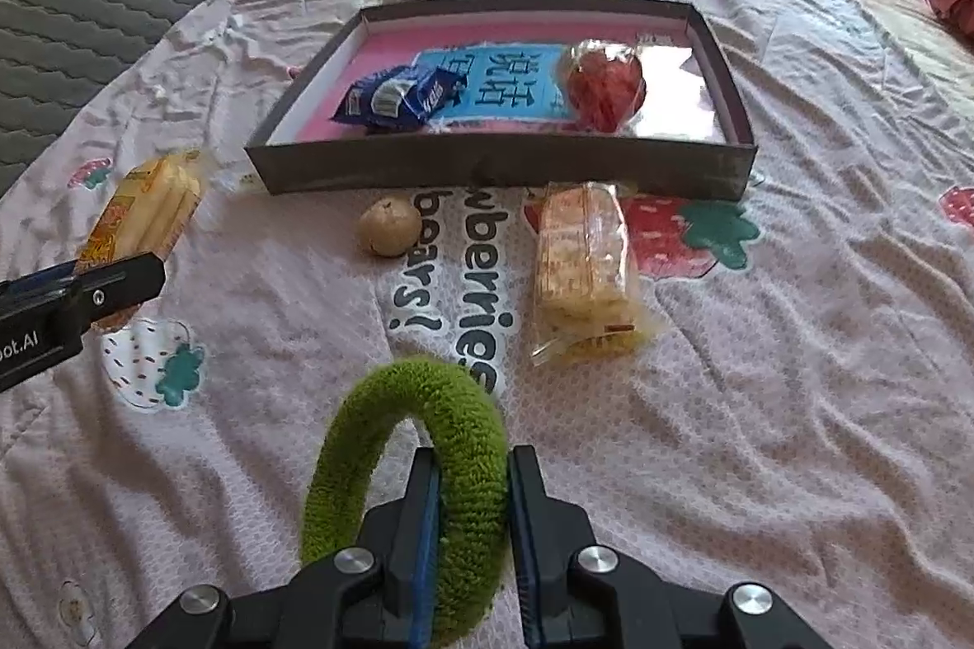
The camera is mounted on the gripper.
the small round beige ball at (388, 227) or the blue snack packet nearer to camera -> The small round beige ball
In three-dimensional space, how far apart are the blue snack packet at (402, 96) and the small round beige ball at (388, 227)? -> About 10.6 centimetres
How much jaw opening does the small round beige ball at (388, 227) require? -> About 3.2 centimetres
